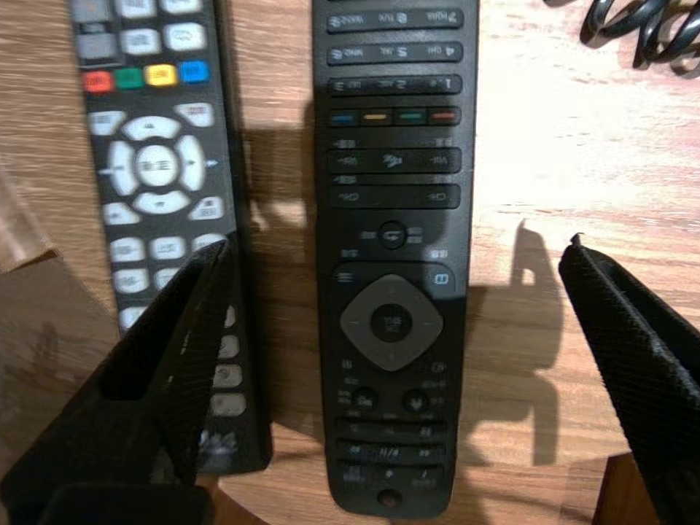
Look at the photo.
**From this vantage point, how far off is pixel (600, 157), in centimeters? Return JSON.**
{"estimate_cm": 15.0}

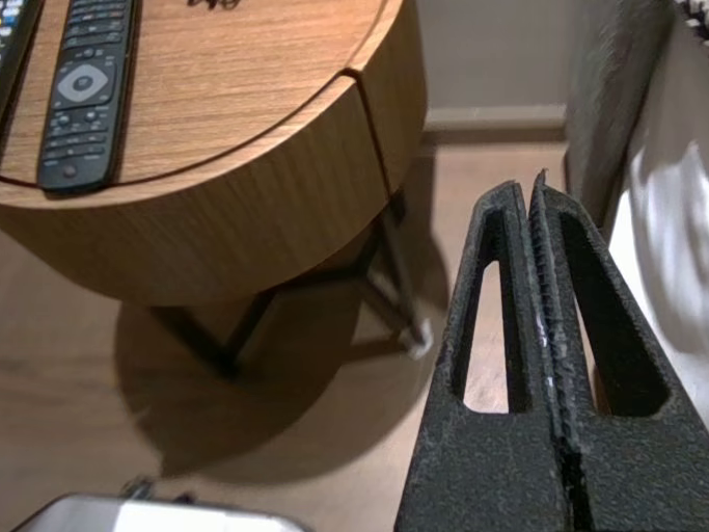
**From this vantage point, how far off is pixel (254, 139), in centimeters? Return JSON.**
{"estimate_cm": 44.4}

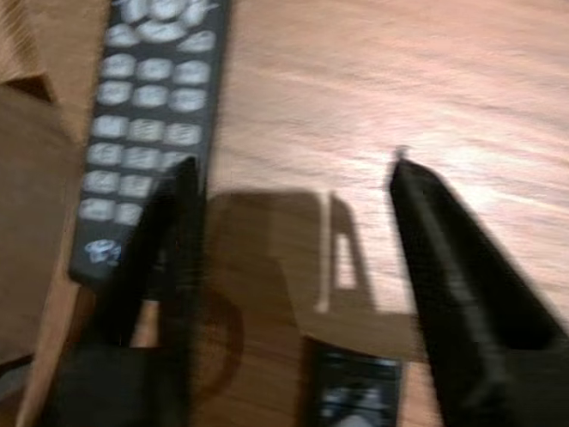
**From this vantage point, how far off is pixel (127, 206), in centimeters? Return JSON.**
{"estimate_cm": 20.6}

